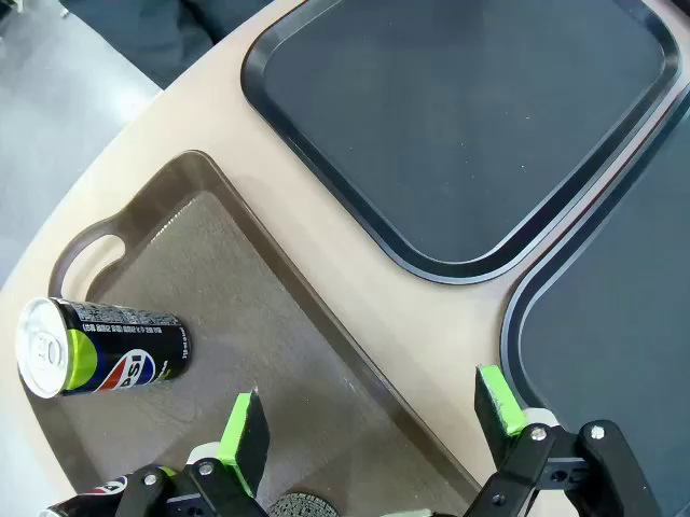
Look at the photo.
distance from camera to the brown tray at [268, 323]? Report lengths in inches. 9.9 inches
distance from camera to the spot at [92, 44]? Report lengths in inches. 46.8 inches
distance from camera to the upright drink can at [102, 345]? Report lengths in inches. 6.6 inches
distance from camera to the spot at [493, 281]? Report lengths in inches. 9.1 inches
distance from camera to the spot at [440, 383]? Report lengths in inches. 9.1 inches
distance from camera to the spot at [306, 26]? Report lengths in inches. 10.9 inches
